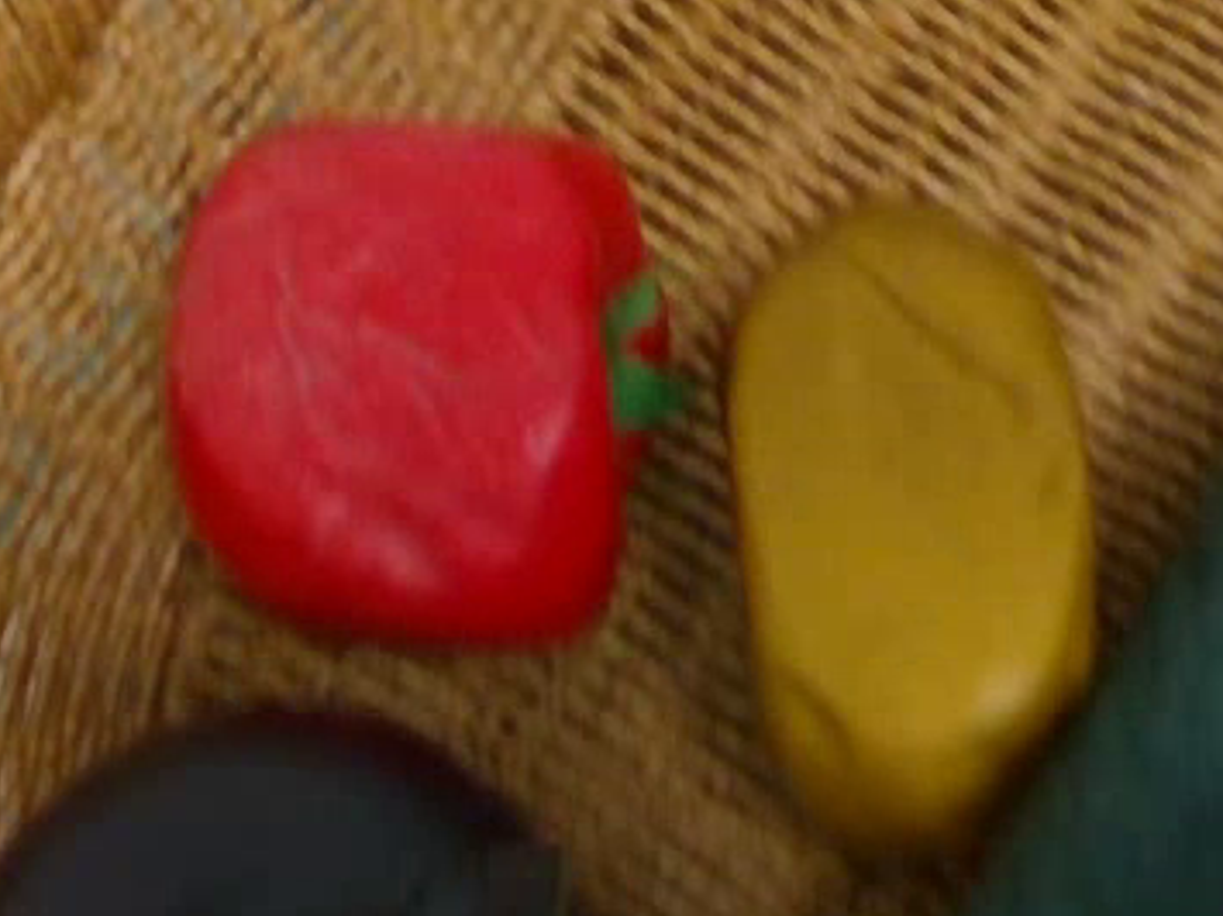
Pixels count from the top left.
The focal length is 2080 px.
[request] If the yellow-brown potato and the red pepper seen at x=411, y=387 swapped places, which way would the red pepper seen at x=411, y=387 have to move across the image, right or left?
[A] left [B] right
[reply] B
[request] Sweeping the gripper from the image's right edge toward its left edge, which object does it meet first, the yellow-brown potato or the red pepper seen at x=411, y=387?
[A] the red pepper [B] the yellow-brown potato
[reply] B
